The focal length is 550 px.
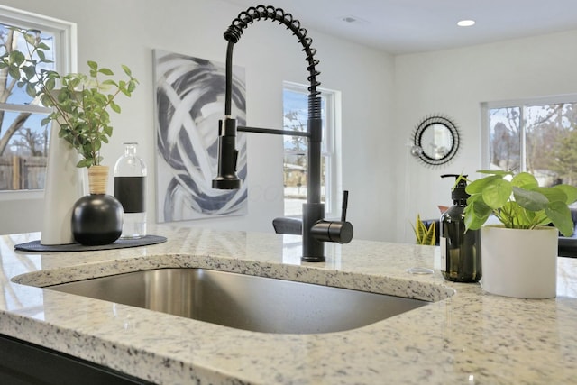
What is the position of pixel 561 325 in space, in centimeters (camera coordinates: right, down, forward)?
(35, 17, 71)

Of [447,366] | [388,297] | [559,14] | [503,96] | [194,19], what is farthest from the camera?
[503,96]

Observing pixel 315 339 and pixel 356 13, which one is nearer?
pixel 315 339

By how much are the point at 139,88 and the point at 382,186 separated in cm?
337

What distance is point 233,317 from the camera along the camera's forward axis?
1.26 metres

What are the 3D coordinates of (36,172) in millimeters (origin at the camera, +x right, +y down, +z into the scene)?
(-1505, -118, 3268)

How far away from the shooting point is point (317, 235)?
117cm

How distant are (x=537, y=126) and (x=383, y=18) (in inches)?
82.8

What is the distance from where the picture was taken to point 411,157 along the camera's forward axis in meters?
6.41

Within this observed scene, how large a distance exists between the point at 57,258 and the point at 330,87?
4.49 metres

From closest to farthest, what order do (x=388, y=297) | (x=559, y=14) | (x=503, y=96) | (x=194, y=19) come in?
(x=388, y=297) < (x=194, y=19) < (x=559, y=14) < (x=503, y=96)

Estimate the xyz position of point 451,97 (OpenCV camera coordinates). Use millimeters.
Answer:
(1829, -1064, 6148)

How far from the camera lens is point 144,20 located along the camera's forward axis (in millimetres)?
3742

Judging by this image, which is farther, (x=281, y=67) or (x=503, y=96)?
(x=503, y=96)

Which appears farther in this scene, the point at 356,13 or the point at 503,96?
the point at 503,96

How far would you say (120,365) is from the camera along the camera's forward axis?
0.62m

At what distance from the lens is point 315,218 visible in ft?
4.00

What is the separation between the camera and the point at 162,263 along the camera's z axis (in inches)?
52.1

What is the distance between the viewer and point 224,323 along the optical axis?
128 cm

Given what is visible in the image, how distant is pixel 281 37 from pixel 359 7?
0.73 m

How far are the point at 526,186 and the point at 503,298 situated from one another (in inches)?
7.2

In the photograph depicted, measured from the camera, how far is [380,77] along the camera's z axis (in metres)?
6.25

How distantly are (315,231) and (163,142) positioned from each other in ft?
9.38
